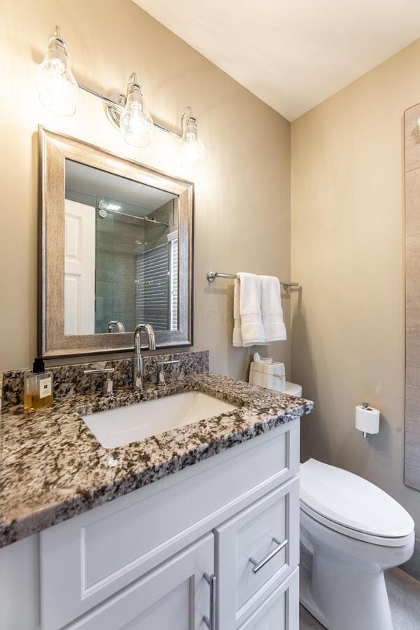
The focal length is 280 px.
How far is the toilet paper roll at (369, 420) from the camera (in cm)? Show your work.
Endpoints: (365, 404), (365, 436)
Physical size ≈ 16.0 cm
Apparent size = 436 - 404 = 32 px
Depth = focal length * physical size / apparent size = 280 * 16.0 / 32 = 140.0 cm
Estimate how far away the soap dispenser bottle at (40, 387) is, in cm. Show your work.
Endpoints: (38, 357), (38, 409)
Physical size ≈ 14.7 cm
Apparent size = 409 - 357 = 52 px
Depth = focal length * physical size / apparent size = 280 * 14.7 / 52 = 79.2 cm
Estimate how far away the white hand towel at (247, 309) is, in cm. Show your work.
Endpoints: (248, 273), (248, 347)
Physical size ≈ 36.6 cm
Apparent size = 347 - 273 = 74 px
Depth = focal length * physical size / apparent size = 280 * 36.6 / 74 = 138.5 cm
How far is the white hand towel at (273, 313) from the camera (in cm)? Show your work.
Endpoints: (267, 276), (276, 342)
Physical size ≈ 35.2 cm
Apparent size = sqrt((276 - 267)^2 + (342 - 276)^2) = 67 px
Depth = focal length * physical size / apparent size = 280 * 35.2 / 67 = 147.1 cm
